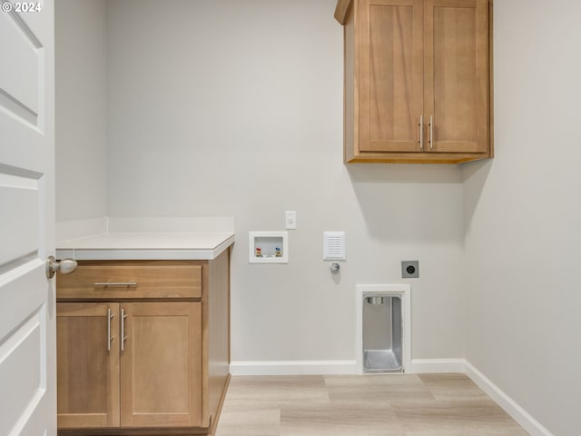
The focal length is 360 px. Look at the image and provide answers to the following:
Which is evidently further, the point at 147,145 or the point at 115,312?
the point at 147,145

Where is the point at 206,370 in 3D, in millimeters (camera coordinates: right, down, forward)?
(-370, 670, 1596)

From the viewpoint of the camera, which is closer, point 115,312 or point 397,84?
point 115,312

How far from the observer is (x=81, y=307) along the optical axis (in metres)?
1.58

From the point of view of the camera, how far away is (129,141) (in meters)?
2.31

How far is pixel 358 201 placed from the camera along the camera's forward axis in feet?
7.74

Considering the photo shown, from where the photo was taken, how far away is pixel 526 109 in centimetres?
175

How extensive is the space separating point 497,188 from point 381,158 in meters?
0.64

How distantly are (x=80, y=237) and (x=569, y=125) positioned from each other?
2.42 metres

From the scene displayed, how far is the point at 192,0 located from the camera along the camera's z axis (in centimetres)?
230

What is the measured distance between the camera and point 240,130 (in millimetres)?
2324

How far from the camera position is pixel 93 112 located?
85.0 inches

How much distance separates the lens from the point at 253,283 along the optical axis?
92.3 inches

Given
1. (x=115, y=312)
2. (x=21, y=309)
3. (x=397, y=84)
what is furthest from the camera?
(x=397, y=84)

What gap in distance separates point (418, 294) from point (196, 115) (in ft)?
6.09

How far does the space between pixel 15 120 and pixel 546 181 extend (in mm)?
1921

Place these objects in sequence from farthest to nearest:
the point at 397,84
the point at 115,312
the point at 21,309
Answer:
the point at 397,84 → the point at 115,312 → the point at 21,309

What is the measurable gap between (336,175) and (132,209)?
1325 mm

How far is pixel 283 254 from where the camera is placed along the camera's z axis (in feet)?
7.68

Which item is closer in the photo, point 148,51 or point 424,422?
point 424,422

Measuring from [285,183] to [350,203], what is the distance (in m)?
0.45

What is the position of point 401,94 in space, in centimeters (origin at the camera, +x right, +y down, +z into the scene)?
(62, -68, 200)

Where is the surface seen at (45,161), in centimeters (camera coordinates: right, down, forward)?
(-63, -15, 94)
